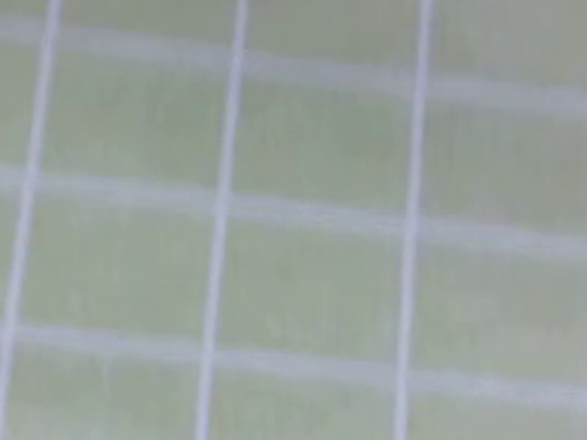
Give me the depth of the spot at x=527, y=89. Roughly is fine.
37 centimetres
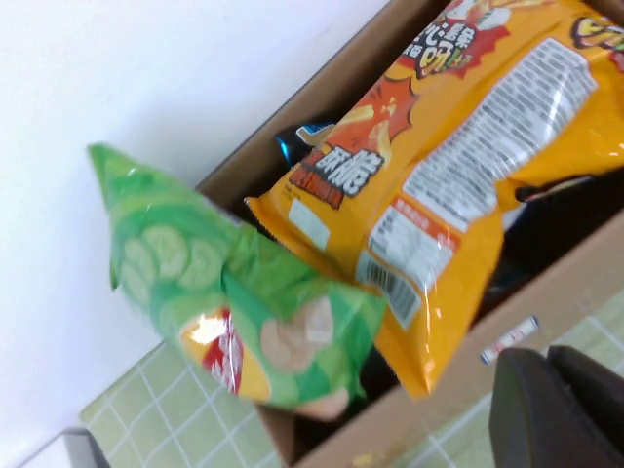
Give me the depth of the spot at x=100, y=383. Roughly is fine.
58 centimetres
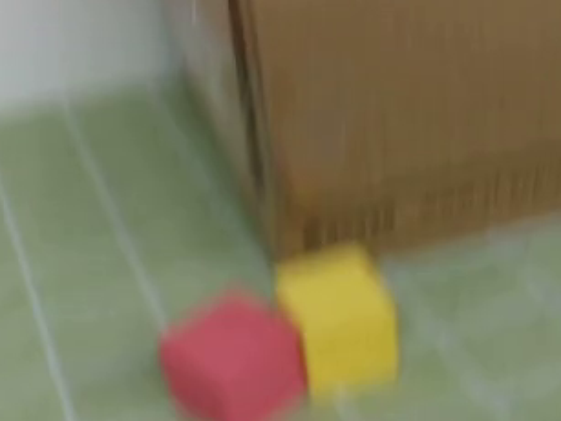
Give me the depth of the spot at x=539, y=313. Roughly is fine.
43 centimetres
